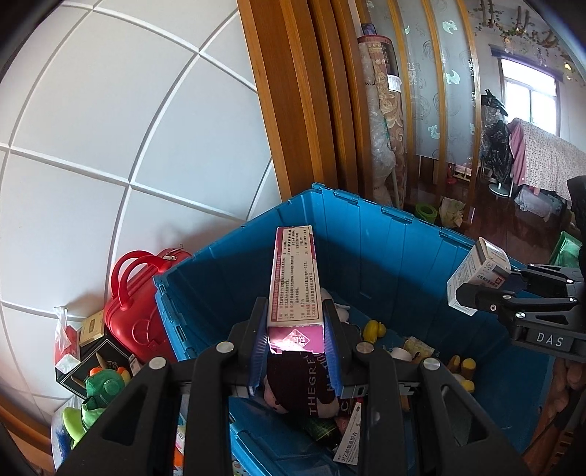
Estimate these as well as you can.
### depth check: the red toy case seen at (136,315) vs pixel (234,194), which is farther
Tell me briefly.
Pixel (234,194) is more distant.

### distance pixel (234,194) and the blue crate seen at (395,241)
(in centimetres) Tell me briefly.
Around 52.4 cm.

### Which lies at a shorter distance from the camera: the blue crate seen at (395,241) or pixel (451,152)? Tell me briefly.
The nearer one is the blue crate seen at (395,241).

### Pixel (423,144) is how far from the camera in centimetres? Tell me briefly.
Roughly 111.2 cm.

